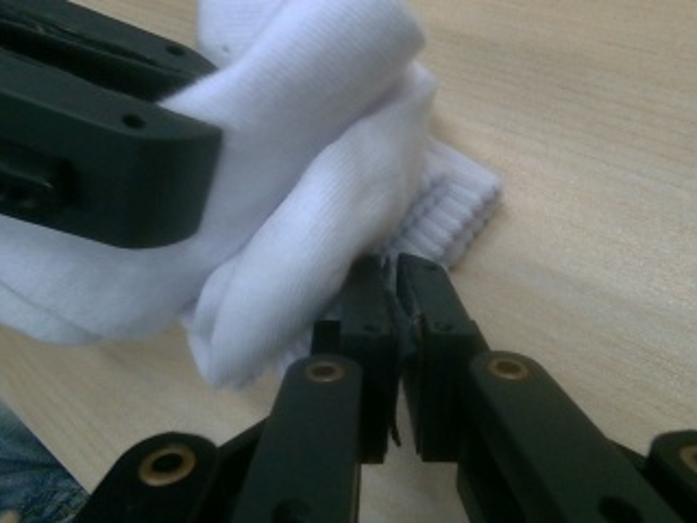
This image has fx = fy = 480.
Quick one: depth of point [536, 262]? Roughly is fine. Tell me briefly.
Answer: Close to 11cm.
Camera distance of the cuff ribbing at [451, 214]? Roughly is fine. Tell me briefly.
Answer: 11cm, roughly.
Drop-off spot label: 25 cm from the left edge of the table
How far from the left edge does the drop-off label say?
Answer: 25 cm
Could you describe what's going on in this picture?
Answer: A bunched-up piece of white knit fabric lies on a light wood-grain surface. Black gripper jaws reach in from the bottom near its ribbed edge, and another dark device is pressed against it at the left. A bit of blue denim shows in the lower left corner.
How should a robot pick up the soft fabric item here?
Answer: Pinch a fold of the cloth gently between the jaws and lift slowly so it doesn't snag.
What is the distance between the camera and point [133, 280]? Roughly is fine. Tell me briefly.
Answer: Roughly 9cm from the viewpoint.
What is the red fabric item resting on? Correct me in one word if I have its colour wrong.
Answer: White
